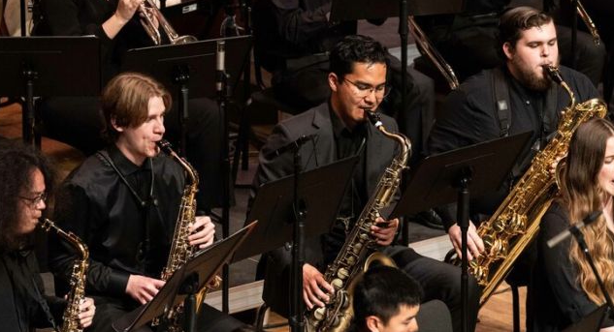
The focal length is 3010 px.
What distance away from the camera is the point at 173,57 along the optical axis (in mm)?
10874

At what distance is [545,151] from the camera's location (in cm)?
1146

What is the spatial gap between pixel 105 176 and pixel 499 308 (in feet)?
11.6

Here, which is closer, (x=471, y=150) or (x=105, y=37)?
(x=471, y=150)

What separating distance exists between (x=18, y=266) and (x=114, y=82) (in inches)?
35.7

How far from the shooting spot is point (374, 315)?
8766 millimetres

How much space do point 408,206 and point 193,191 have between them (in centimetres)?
91

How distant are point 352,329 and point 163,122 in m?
2.28

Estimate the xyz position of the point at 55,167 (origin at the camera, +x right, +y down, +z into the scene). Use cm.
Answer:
(-80, 1, 955)

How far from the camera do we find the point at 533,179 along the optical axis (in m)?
11.4

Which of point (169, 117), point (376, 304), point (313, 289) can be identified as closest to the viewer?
point (376, 304)

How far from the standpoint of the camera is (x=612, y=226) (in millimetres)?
10028

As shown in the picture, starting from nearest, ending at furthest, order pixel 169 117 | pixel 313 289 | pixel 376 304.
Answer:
pixel 376 304 < pixel 313 289 < pixel 169 117

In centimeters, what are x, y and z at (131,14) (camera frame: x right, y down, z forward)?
(-70, -60, 1191)

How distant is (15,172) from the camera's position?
916cm

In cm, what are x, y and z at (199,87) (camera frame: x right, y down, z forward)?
(-41, -30, 1138)

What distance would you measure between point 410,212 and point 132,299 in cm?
98

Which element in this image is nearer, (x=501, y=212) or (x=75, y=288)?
(x=75, y=288)

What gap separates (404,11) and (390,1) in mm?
162

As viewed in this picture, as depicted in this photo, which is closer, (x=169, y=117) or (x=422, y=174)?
(x=422, y=174)

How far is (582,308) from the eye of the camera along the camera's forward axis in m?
9.71

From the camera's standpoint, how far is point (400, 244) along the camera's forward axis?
12.3 meters

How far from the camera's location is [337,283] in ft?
35.6
